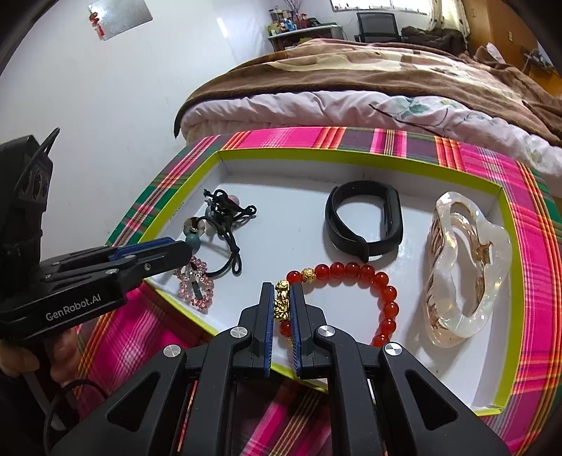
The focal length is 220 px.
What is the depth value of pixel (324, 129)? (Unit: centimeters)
I'd say 24.8 cm.

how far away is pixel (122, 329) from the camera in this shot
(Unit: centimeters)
Around 15.5 cm.

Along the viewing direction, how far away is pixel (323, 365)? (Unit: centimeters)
The depth is 6.4 cm.

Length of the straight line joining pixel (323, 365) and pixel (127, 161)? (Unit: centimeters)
About 141.5 cm apart.

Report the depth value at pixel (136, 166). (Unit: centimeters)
107.0 cm.

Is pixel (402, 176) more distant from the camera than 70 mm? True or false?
True.

